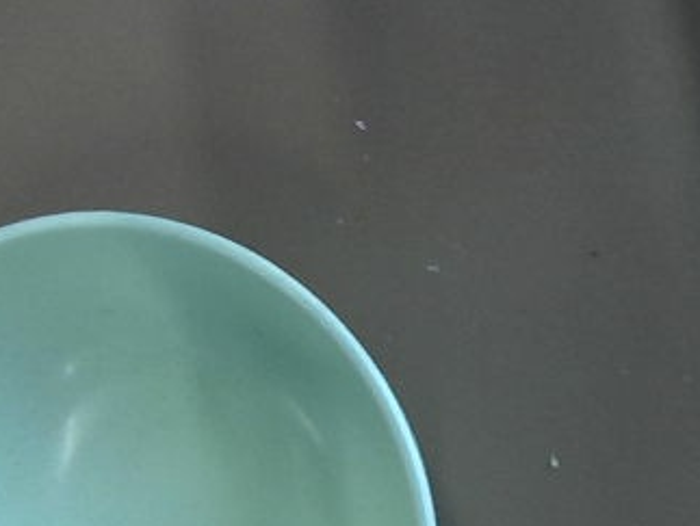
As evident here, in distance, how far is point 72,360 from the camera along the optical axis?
0.24 meters

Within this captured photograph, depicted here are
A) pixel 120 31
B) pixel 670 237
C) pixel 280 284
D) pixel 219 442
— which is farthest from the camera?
pixel 120 31

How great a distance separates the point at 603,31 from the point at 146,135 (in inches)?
4.53

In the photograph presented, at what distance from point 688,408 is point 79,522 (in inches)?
5.78

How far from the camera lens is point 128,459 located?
250 mm

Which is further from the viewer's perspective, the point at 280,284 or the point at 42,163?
the point at 42,163

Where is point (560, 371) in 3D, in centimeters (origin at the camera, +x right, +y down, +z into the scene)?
(4.8, 2.5, 22.7)

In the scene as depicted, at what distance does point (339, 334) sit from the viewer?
19.6 cm

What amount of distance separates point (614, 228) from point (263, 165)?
3.41 inches

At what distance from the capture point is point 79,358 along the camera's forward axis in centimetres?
24.3

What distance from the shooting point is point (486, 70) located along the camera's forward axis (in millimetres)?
239

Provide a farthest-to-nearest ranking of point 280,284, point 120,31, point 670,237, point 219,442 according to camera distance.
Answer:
point 120,31 → point 219,442 → point 670,237 → point 280,284

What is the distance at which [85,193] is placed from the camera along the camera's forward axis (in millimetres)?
264

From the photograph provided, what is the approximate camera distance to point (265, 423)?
240mm

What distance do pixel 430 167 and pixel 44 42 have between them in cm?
10.6

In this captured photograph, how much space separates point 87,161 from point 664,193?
143mm

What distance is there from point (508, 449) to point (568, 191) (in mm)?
62

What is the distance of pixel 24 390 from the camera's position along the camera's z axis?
0.24m

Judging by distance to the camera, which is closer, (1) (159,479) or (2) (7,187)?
(1) (159,479)

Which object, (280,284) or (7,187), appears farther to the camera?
(7,187)

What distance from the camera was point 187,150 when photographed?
0.26m

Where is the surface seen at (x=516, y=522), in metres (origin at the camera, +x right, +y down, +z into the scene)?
(0.038, 0.060, 0.226)

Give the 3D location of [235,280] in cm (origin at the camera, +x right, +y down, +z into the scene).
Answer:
(-2.3, 0.4, 20.8)
